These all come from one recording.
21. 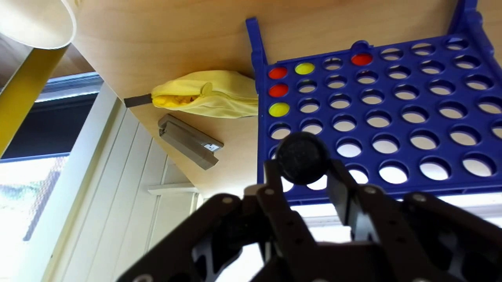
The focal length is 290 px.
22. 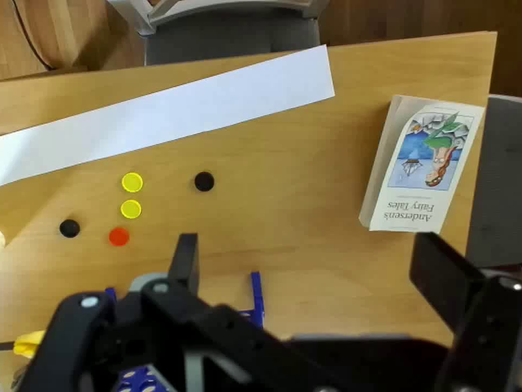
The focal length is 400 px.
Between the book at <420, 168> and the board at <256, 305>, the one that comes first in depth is the book.
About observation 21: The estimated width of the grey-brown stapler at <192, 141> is 2.2 inches.
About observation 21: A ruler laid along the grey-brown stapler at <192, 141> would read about 5.3 inches.
